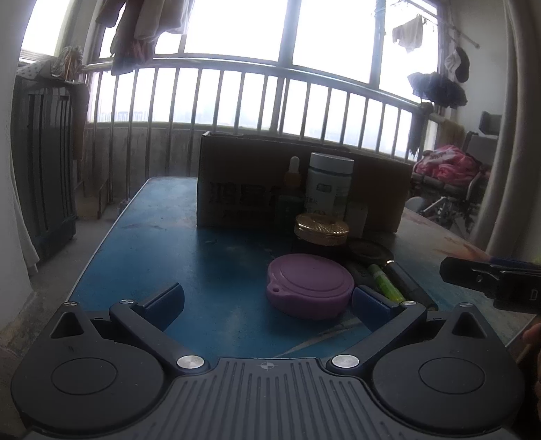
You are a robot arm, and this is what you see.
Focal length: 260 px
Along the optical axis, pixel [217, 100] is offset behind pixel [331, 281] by 1.4 meters.
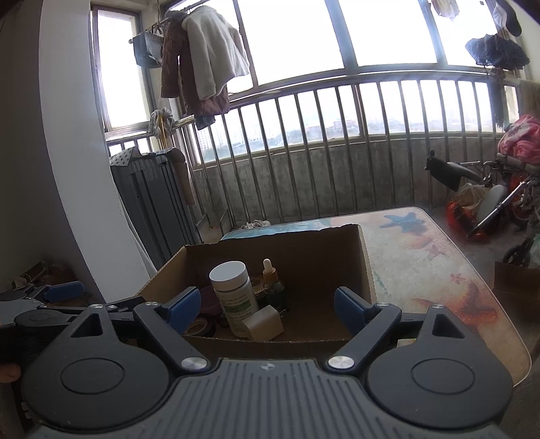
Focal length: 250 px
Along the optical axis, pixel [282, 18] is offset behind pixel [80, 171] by 0.5 meters.
